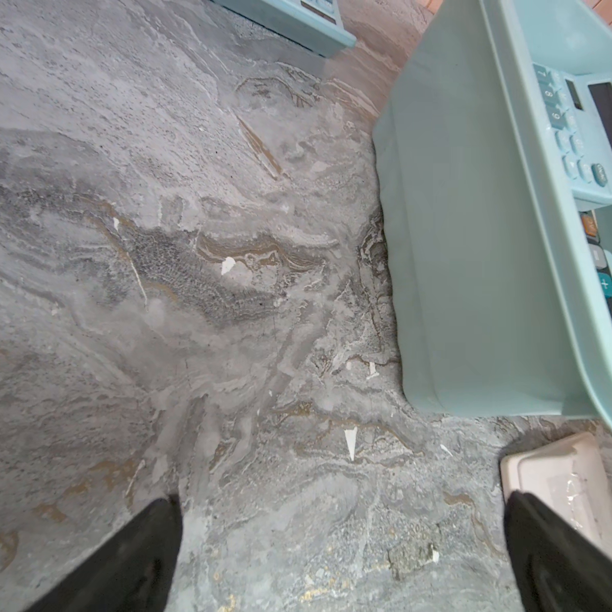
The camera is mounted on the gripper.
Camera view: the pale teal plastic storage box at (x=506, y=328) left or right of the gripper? right
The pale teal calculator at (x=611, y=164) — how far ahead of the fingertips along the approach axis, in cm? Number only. 21.4
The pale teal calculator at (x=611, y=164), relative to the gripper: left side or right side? right
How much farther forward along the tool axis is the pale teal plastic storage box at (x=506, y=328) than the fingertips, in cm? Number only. 8.0
